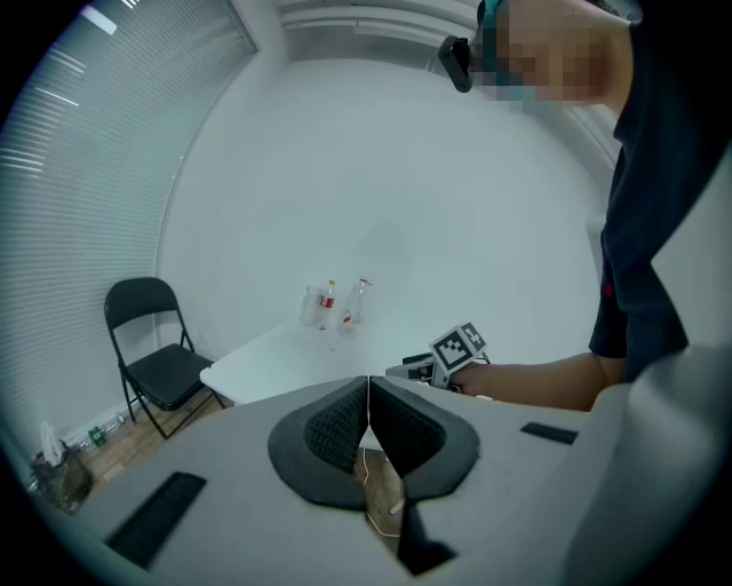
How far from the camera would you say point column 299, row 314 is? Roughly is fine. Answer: The range from the camera to point column 299, row 314 is 87 centimeters.
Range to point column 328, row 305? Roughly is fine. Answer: Point column 328, row 305 lies at roughly 82 centimeters from the camera.
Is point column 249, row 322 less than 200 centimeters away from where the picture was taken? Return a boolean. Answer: True
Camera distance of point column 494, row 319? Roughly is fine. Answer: Point column 494, row 319 has a depth from the camera of 87 centimeters.
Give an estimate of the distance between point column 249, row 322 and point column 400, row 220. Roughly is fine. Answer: Point column 400, row 220 lies at a distance from point column 249, row 322 of about 100 centimeters.
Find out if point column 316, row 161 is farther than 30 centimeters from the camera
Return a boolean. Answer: True
